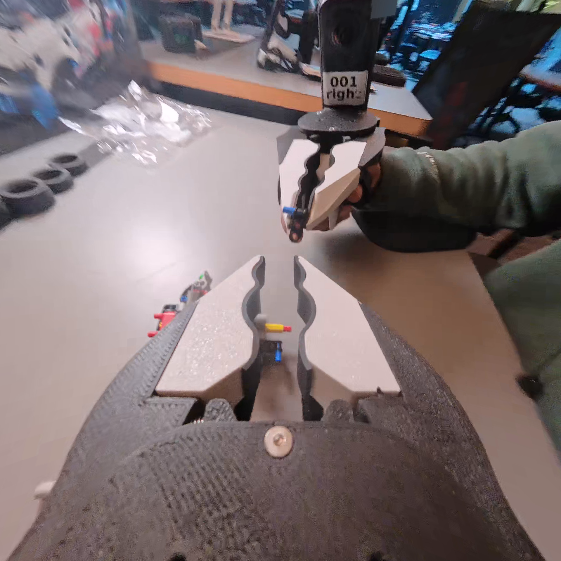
Judging from the image, how far is the small black connector at 296,233 from the blue pin at 288,210? Answer: 1.6 centimeters
What is the distance between point 331,67 and the table at 121,258, measured point to point? Answer: 27.2 centimeters
How far into the scene is the table at 121,258, counting from the camera? Answer: 25.2 centimeters
From where this photo was taken, how far away is the blue pin at 288,210? Answer: 15.6 centimeters
How far is the small black connector at 296,233 from where the picture was taken? Answer: 16.1 centimeters
please estimate depth for point 168,542 Answer: 3.8 centimeters
how far is it point 103,223 to point 465,222 Answer: 48.0 centimeters
